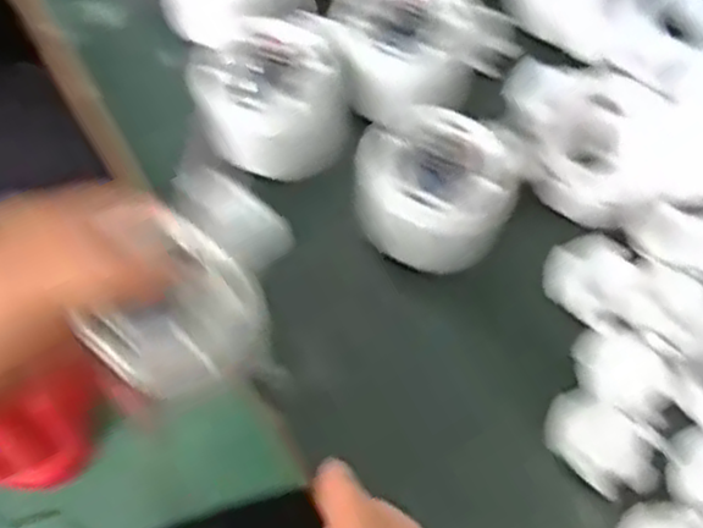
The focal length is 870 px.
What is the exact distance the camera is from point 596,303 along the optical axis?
15.64 inches

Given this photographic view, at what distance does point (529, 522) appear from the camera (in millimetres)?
434

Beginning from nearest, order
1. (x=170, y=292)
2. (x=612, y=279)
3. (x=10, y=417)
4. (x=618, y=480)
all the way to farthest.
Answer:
1. (x=170, y=292)
2. (x=618, y=480)
3. (x=612, y=279)
4. (x=10, y=417)

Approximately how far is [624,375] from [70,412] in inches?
30.36

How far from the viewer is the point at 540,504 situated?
1.429ft

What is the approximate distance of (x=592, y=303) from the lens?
1.305 feet

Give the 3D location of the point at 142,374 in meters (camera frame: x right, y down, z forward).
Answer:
(-0.074, 0.040, 0.318)

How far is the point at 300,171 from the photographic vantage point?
43.4 cm

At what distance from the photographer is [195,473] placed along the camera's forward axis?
1042 millimetres

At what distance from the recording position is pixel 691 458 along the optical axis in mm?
366

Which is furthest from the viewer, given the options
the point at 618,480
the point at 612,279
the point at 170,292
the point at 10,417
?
the point at 10,417

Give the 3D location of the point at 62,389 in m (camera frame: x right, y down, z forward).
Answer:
(-0.311, 0.136, 0.974)

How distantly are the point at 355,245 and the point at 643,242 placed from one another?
5.40 inches

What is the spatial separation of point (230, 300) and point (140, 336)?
0.110ft

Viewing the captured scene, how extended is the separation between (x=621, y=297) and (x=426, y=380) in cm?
10.9

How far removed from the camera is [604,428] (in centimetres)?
36.7

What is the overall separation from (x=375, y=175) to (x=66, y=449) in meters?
0.79

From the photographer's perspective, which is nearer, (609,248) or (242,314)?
(242,314)

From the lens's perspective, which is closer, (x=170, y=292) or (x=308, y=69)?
(x=170, y=292)

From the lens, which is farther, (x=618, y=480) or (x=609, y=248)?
(x=609, y=248)

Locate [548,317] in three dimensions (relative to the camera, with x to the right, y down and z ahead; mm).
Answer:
(100, 27, 436)

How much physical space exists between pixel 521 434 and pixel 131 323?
0.708 feet

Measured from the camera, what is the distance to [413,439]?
44.7 cm
